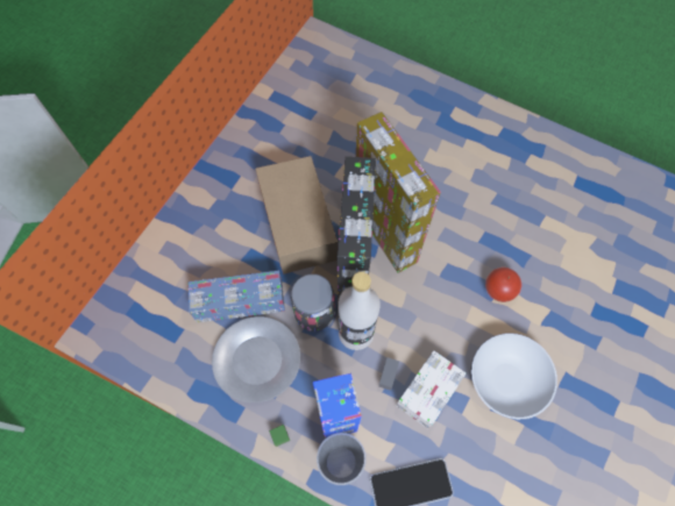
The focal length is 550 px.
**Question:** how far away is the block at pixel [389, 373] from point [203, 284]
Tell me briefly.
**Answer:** Approximately 42.4 cm.

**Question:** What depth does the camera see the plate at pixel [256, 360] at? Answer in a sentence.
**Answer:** It's about 115.1 cm away.

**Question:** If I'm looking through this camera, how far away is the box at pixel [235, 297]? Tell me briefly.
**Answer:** Somewhere near 114.0 cm.

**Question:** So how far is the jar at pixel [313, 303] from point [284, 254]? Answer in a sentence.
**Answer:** It's about 13.5 cm.

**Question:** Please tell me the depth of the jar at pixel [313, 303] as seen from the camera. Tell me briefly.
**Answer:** About 107.7 cm from the camera.

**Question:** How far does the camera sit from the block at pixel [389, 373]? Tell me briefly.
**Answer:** Approximately 110.7 cm.

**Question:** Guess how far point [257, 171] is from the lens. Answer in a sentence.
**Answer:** The camera is 123.4 cm from point [257, 171].

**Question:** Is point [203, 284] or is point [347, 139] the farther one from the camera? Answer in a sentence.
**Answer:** Point [347, 139], it's more distant.

